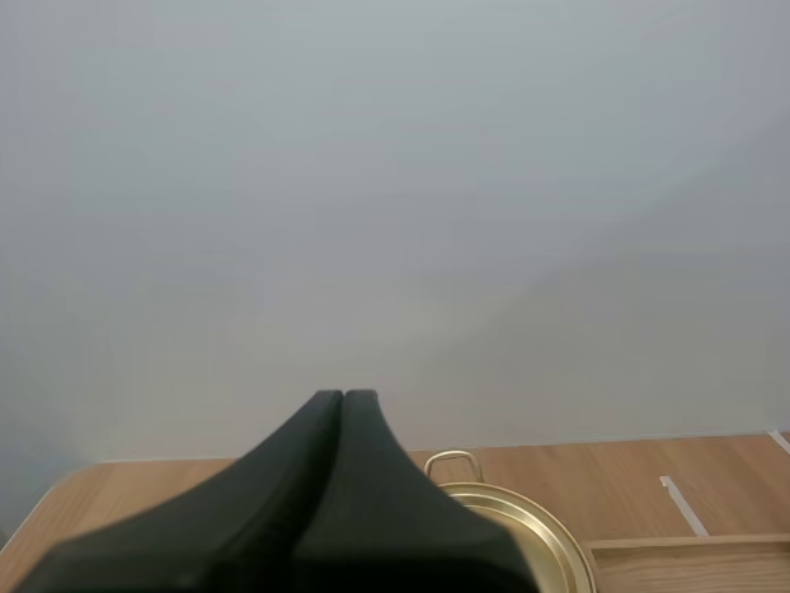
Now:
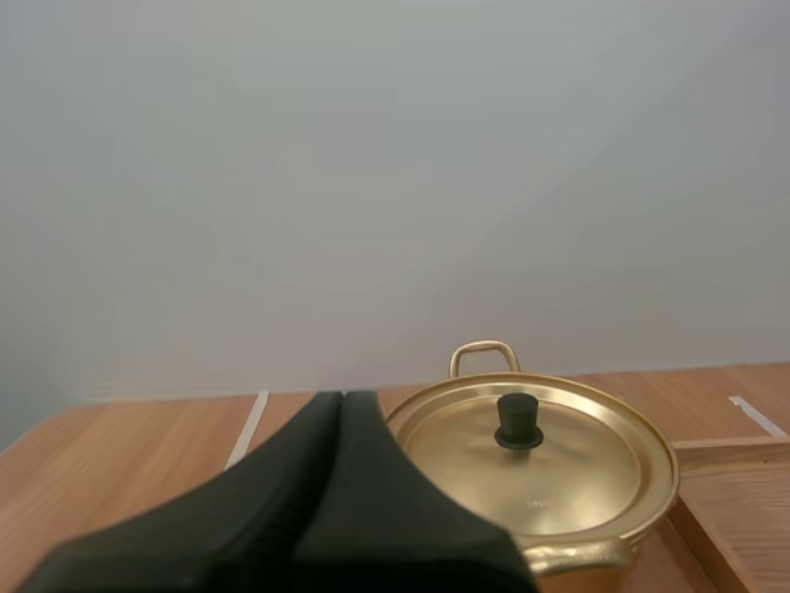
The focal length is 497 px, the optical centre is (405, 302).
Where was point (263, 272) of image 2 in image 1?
[258, 360]
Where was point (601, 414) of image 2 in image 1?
[544, 534]
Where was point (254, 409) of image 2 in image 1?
hidden
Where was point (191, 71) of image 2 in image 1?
[190, 194]
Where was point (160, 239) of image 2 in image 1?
[162, 332]
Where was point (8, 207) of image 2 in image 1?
[17, 303]
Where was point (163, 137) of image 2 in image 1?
[164, 249]
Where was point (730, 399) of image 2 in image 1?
[661, 479]
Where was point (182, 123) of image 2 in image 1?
[182, 238]
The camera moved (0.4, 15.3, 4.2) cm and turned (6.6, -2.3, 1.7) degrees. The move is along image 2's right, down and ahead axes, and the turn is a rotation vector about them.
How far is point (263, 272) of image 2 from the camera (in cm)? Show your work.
Same point in image 1: (258, 360)
Lens distortion: small
Corrected for the turn = (258, 360) rotated by (-6.6, 2.3, -1.7) degrees = (279, 422)
Parallax in y = 422 - 272 = 150 px
Pixels from centre = 422 - 302 = 120 px
Depth = (focal length · move down - pixels from centre · move ahead) / parallax = (497 · 15.3 - 120 · 4.2) / 150 = (7604.1 - 504) / 150 = 7100.1 / 150 = 47.3 cm
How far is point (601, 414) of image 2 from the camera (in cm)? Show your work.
Same point in image 1: (544, 534)
Lens distortion: small
Corrected for the turn = (544, 534) rotated by (-6.6, 2.3, -1.7) degrees = (584, 607)
Parallax in y = 607 - 414 = 193 px
Pixels from centre = 607 - 302 = 305 px
Depth = (focal length · move down - pixels from centre · move ahead) / parallax = (497 · 15.3 - 305 · 4.2) / 193 = (7604.1 - 1281) / 193 = 6323.1 / 193 = 32.8 cm
